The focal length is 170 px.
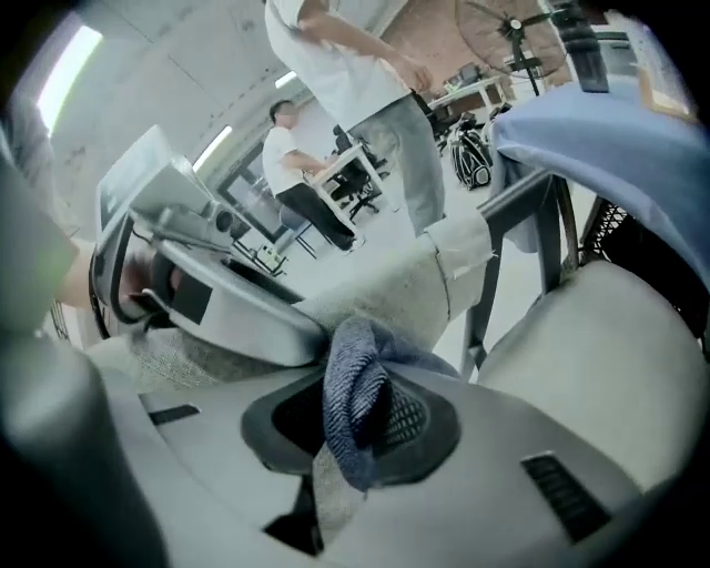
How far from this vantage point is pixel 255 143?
3355mm

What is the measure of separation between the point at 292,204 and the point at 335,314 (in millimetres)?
1538

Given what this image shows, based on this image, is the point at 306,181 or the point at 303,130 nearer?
the point at 306,181

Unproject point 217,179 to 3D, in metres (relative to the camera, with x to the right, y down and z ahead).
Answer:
(-3.727, -2.716, 3.385)

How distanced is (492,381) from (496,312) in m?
0.537

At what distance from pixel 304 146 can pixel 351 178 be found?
316.6 centimetres

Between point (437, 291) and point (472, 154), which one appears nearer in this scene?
point (437, 291)

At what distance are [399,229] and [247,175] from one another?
4.881 m

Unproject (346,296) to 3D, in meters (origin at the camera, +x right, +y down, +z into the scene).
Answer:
(-0.006, 0.012, 0.114)

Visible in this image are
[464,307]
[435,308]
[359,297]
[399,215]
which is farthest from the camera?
[399,215]

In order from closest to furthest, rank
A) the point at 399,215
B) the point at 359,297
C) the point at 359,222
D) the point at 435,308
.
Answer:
the point at 359,297 < the point at 435,308 < the point at 399,215 < the point at 359,222

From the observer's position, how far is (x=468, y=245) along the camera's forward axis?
0.118m

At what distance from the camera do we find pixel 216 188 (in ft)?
11.995

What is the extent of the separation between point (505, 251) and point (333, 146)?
4985 mm

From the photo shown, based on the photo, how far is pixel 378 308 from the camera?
0.389 ft

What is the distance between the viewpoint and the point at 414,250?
122 mm

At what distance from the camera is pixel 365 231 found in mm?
2036

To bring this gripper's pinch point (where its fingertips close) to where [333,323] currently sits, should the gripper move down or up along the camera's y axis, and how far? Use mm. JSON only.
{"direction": "up", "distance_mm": 23}

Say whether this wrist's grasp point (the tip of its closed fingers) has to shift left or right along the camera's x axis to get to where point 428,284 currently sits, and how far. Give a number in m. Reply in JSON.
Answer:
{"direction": "right", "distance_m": 0.065}

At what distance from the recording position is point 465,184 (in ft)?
3.715

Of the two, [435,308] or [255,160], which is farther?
[255,160]

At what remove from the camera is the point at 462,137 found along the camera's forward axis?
92.3 centimetres

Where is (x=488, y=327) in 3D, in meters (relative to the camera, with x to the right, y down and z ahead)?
(0.519, 0.189, 0.547)

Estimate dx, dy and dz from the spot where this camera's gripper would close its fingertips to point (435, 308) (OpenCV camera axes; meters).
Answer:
(0.078, -0.027, 0.035)

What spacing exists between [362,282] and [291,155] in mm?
1495

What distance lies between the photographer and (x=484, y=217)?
0.114 m

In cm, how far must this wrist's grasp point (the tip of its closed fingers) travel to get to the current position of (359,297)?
4.2
